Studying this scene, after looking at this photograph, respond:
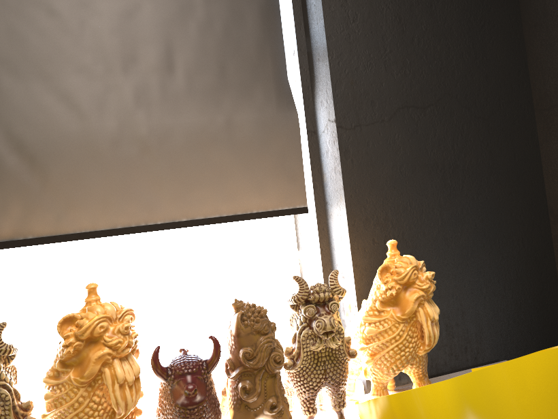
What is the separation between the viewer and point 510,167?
9.61 feet

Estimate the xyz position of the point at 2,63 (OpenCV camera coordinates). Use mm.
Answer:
(-1100, -578, 2352)

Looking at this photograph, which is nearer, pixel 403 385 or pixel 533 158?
pixel 403 385

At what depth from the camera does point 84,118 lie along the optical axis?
2.45 m

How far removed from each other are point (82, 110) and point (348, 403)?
1.61 metres

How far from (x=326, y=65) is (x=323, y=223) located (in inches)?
28.7

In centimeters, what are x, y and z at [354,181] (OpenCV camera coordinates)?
(33, -12, 263)

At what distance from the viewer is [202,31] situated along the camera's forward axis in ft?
8.67

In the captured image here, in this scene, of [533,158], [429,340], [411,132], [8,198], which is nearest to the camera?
[429,340]

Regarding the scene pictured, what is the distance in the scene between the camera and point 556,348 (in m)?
1.66

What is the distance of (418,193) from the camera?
2744 mm

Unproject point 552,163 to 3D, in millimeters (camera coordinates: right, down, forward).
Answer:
(1334, -227, 2933)

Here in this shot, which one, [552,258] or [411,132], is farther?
[552,258]

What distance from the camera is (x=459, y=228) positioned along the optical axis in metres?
2.81

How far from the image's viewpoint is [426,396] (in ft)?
4.84

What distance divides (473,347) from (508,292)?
0.32 meters

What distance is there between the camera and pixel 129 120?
2515 mm

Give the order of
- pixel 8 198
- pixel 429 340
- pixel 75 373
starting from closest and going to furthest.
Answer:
pixel 75 373
pixel 429 340
pixel 8 198

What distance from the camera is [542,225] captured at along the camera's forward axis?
2980 mm

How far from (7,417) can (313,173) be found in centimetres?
158

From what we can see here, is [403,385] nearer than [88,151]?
No

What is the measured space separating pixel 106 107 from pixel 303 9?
1034 millimetres

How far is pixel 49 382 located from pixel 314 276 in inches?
54.9
